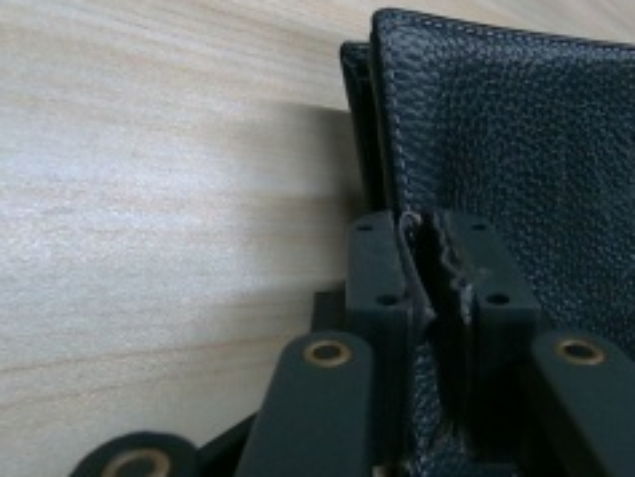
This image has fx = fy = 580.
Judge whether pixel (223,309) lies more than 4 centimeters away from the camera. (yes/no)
Yes.
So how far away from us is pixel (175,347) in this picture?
9.5 centimeters.
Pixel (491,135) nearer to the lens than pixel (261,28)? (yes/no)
Yes.
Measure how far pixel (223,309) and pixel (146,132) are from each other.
3.4 centimeters.
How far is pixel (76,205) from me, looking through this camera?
9.2 centimeters.
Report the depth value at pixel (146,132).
10.4 centimeters.
